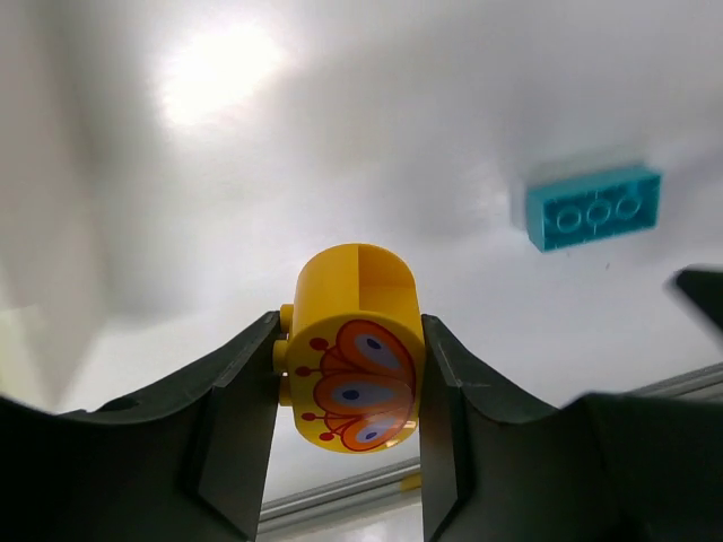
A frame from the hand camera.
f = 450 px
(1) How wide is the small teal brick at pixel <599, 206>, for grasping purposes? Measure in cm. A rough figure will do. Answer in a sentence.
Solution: The span of the small teal brick at pixel <599, 206> from edge to edge is 4 cm.
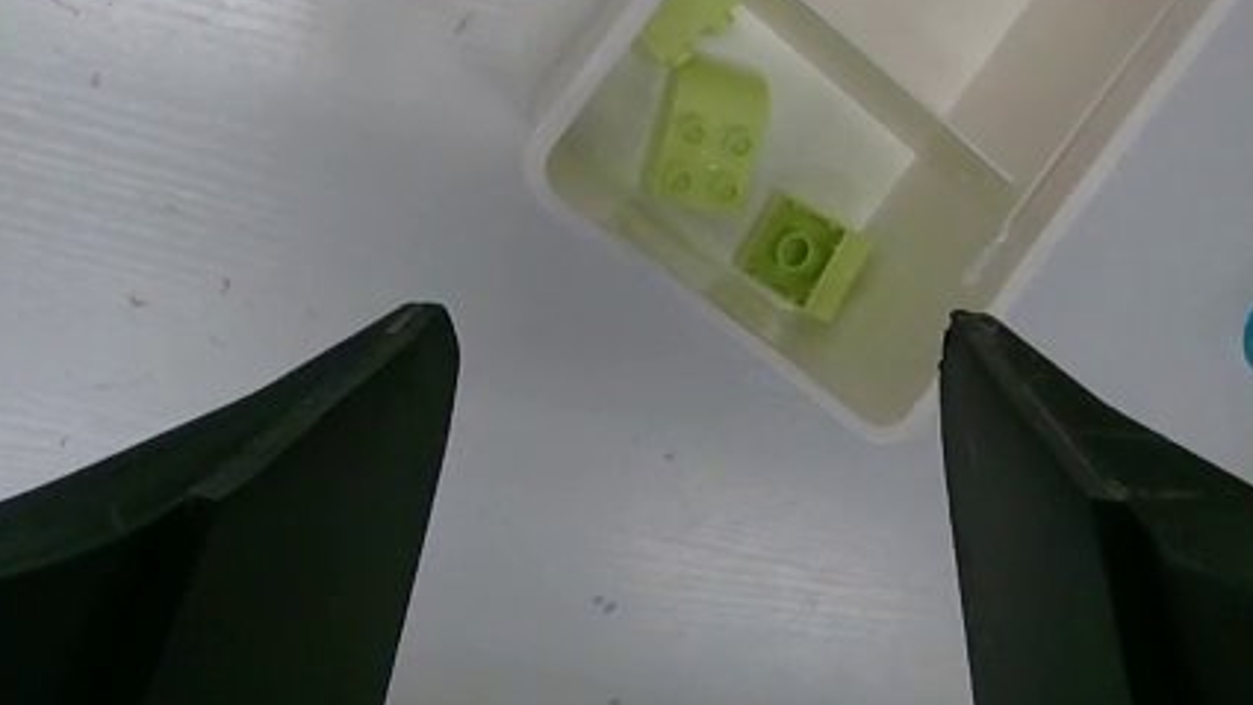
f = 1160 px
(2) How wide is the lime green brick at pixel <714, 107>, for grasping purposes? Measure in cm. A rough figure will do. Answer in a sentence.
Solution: The span of the lime green brick at pixel <714, 107> from edge to edge is 3 cm.
